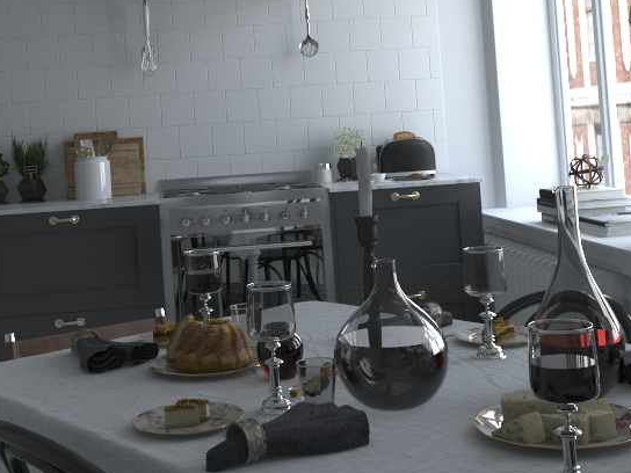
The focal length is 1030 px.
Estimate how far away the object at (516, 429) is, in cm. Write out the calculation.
Edges: (494, 435), (542, 423)
True size ≈ 7.2 cm
Size in pixels = sqrt((542 - 494)^2 + (435 - 423)^2) = 49 px
Depth = focal length * true size / size in pixels = 1030 * 7.2 / 49 = 151.3 cm
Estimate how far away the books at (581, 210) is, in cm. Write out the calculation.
Edges: (536, 210), (626, 209)
True size ≈ 38.3 cm
Size in pixels = sqrt((626 - 536)^2 + (210 - 209)^2) = 90 px
Depth = focal length * true size / size in pixels = 1030 * 38.3 / 90 = 438.3 cm
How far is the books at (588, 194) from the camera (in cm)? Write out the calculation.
Edges: (539, 198), (624, 193)
True size ≈ 36.4 cm
Size in pixels = sqrt((624 - 539)^2 + (198 - 193)^2) = 85 px
Depth = focal length * true size / size in pixels = 1030 * 36.4 / 85 = 441.1 cm
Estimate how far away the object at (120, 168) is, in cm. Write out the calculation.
Edges: (65, 168), (145, 168)
True size ≈ 40.4 cm
Size in pixels = 145 - 65 = 80 px
Depth = focal length * true size / size in pixels = 1030 * 40.4 / 80 = 520.1 cm
